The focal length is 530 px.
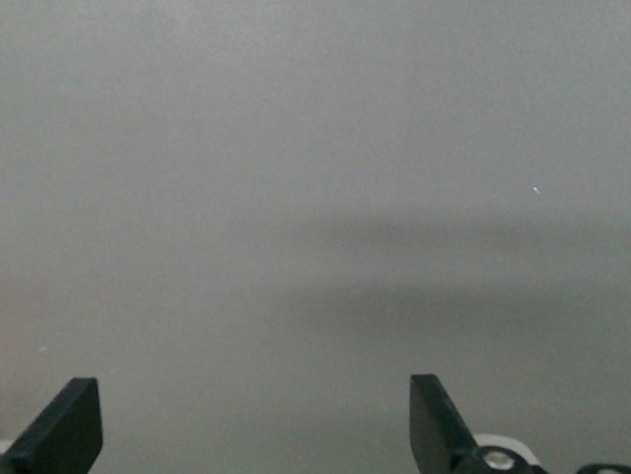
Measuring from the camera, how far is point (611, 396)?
598 mm

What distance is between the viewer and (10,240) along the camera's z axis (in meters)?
0.545

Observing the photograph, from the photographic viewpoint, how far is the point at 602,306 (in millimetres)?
569

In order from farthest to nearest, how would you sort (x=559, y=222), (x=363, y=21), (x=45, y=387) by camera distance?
1. (x=45, y=387)
2. (x=559, y=222)
3. (x=363, y=21)

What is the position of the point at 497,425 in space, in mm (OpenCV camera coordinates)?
(201, 208, 607)

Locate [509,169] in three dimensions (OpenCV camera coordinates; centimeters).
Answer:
(19.1, -6.7, 52.9)

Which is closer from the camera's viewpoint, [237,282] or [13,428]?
[237,282]

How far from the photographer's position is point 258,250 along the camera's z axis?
1.805 feet

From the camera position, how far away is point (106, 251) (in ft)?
1.802

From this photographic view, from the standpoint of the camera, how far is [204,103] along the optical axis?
50.9cm

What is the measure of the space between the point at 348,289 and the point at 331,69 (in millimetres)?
224

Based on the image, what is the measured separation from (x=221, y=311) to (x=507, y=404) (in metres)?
0.330

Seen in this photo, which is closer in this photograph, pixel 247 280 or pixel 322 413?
pixel 247 280

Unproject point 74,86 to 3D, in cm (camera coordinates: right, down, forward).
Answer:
(-23.7, -14.7, 50.3)

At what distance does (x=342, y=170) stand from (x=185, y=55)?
0.189 metres

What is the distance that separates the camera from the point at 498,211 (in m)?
0.541

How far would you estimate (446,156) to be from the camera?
52.5 centimetres

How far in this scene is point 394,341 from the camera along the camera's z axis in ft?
1.899

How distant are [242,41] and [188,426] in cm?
42.4

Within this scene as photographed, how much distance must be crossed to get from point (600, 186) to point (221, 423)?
47.4 cm

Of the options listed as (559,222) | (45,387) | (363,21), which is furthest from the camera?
(45,387)

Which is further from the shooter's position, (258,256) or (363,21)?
(258,256)

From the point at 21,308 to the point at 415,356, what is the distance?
432mm
